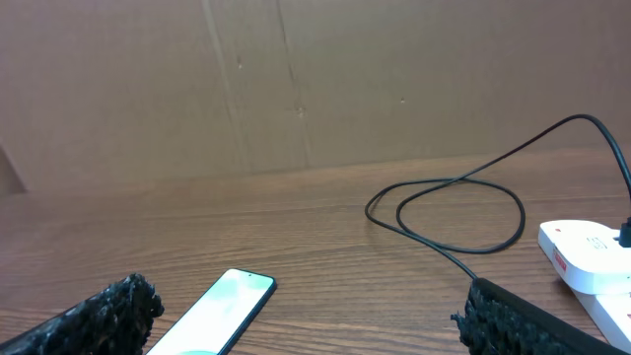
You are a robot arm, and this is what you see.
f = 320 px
> the depth at the white adapter? (Unit: millimeters)
261 mm.
> Determine the left-right offset of the white adapter from the fingertips. (Unit: millimeters)
I'd say 226 mm to the right.
